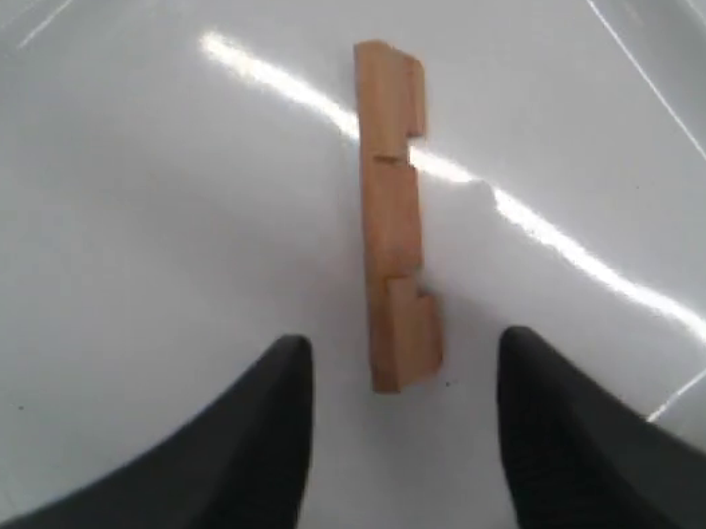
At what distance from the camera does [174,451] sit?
0.08 metres

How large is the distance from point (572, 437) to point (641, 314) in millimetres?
96

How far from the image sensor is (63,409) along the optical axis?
0.597 feet

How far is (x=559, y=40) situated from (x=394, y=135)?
0.159ft

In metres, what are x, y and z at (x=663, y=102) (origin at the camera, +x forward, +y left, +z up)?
(0.160, -0.077, 0.040)

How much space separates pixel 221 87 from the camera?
0.17 metres

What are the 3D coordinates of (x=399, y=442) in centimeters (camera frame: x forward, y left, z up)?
(17.3, -1.2, -4.6)

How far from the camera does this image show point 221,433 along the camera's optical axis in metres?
0.08

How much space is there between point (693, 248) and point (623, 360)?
0.03 meters

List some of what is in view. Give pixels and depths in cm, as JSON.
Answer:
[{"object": "white tray", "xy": [154, 198], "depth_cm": 17.5}]

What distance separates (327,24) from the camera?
0.17 m

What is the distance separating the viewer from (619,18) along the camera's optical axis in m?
0.16

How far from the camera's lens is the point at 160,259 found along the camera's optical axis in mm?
176

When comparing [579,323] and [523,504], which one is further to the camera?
[579,323]

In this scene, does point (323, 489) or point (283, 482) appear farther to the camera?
point (323, 489)

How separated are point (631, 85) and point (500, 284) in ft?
0.20

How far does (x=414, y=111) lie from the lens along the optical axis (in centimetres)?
16.2

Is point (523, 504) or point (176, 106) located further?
point (176, 106)
